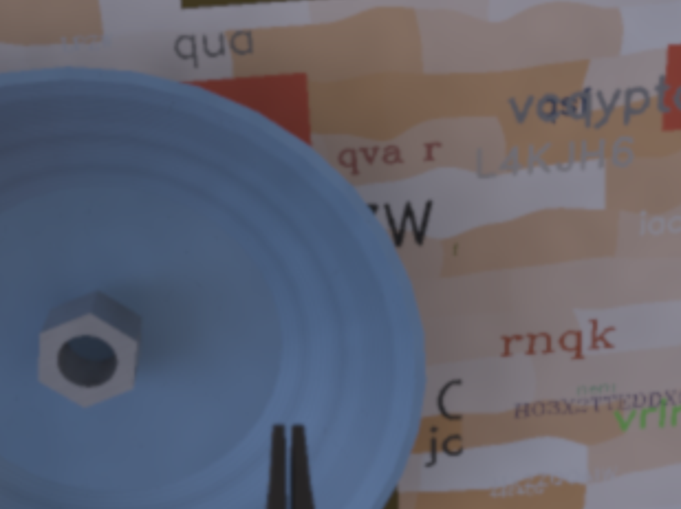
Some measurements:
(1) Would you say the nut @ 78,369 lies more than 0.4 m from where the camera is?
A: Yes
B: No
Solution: B: No
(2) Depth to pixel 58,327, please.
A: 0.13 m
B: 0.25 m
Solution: B: 0.25 m
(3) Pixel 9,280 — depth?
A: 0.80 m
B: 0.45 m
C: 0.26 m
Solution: C: 0.26 m
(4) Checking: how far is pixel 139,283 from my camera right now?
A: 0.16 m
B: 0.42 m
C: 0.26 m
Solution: C: 0.26 m
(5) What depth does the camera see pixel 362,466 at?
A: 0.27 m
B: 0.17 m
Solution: A: 0.27 m
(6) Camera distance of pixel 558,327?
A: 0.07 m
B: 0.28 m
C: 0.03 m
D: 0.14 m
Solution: B: 0.28 m
